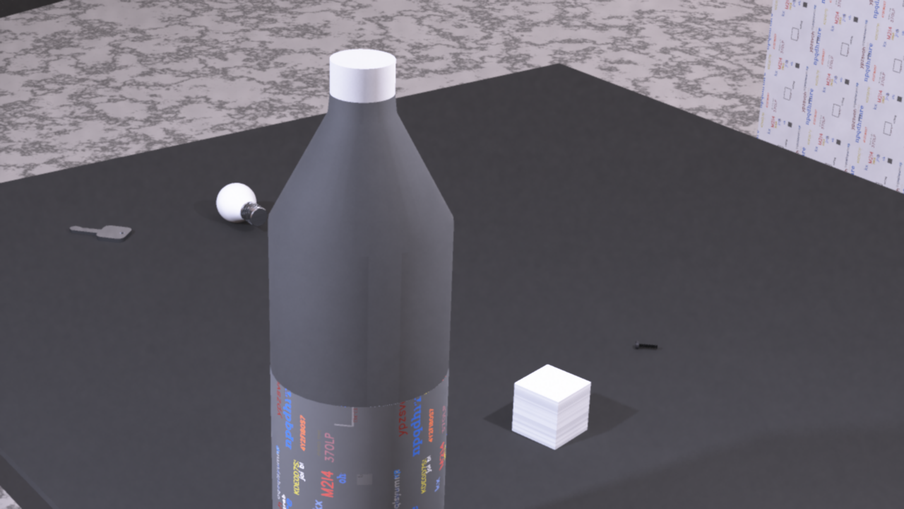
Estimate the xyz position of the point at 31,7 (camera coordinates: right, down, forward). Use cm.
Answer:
(-131.4, -77.1, 490.7)

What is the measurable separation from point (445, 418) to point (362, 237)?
0.123 m

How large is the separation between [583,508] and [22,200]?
0.640 meters

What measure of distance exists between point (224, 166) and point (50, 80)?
2.988 meters

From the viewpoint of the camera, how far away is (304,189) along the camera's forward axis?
2.355ft

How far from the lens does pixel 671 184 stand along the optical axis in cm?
144.0

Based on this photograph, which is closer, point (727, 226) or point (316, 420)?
point (316, 420)

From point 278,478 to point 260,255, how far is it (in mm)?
503

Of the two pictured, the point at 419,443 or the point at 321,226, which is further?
the point at 419,443

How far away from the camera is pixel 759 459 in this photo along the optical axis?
3.291ft

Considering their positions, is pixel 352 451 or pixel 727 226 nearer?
pixel 352 451

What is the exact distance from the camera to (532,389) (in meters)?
1.006

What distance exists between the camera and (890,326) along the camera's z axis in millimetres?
1184

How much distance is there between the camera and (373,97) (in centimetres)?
70.6

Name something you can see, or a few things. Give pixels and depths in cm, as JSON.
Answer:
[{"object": "bulb", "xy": [240, 205], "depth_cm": 130.2}, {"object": "key", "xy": [105, 232], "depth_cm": 128.8}]

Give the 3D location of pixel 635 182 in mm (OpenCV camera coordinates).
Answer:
(169, -66, 1441)

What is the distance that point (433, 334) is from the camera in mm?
742

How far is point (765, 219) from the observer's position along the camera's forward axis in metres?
1.370
